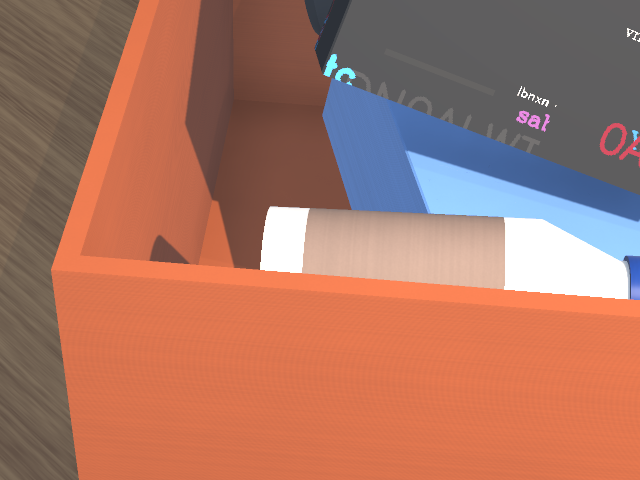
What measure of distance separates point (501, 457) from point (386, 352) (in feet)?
0.217

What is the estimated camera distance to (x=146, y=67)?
0.549m

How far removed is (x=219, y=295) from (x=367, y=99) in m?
0.230

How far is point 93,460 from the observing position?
0.510 metres

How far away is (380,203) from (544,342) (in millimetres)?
196

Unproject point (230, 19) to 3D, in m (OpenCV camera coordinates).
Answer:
(-0.054, -0.132, 0.828)

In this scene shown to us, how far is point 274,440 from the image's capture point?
494 mm

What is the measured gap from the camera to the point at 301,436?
492 millimetres

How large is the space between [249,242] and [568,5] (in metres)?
0.294

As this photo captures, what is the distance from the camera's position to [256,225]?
2.600ft

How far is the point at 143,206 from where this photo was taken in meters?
0.569

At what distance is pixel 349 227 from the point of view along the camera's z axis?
499 mm

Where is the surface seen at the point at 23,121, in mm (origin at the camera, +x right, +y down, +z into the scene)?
(-185, -74, 862)

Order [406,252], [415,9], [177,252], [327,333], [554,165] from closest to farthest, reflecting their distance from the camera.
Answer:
[327,333] < [406,252] < [415,9] < [554,165] < [177,252]

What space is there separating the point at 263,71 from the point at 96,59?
124 millimetres

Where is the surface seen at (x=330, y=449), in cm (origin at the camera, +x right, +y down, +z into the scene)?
(0.4, 7.5, 49.5)

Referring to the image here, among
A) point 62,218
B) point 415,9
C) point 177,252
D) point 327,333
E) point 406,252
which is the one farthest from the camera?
point 62,218

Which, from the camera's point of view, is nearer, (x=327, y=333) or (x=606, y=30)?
(x=327, y=333)

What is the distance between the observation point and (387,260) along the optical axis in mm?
491

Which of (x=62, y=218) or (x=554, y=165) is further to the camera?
(x=62, y=218)

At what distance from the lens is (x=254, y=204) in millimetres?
806

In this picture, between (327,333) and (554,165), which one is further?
(554,165)

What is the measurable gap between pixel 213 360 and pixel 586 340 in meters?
0.125
